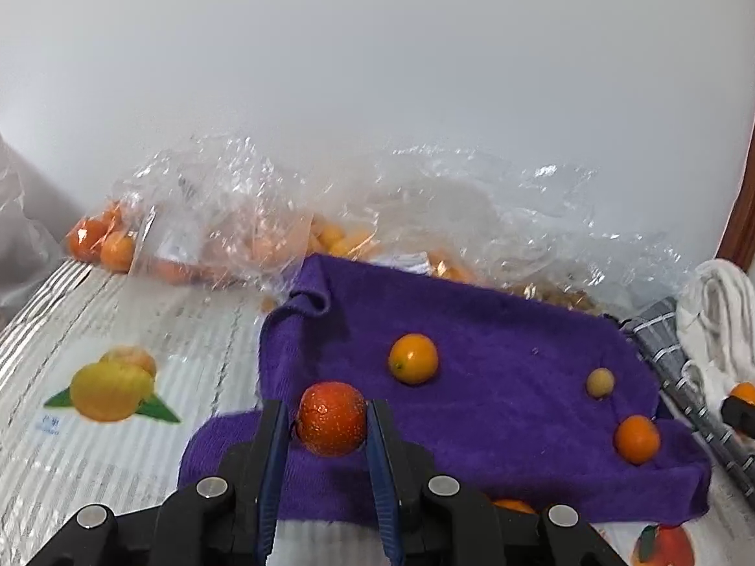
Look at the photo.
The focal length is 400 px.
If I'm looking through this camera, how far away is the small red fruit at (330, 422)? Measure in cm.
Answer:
Relative to the camera, the small red fruit at (330, 422) sits at a depth of 11.3 centimetres.
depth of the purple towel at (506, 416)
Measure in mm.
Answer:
The camera sees the purple towel at (506, 416) at a depth of 257 millimetres.
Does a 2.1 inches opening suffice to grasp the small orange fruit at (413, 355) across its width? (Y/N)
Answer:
Y.
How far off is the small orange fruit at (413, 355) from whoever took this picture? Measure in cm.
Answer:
From the viewpoint of this photo, the small orange fruit at (413, 355) is 25.9 centimetres away.
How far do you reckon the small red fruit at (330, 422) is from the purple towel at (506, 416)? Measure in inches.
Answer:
The purple towel at (506, 416) lies at a distance from the small red fruit at (330, 422) of about 7.7 inches.
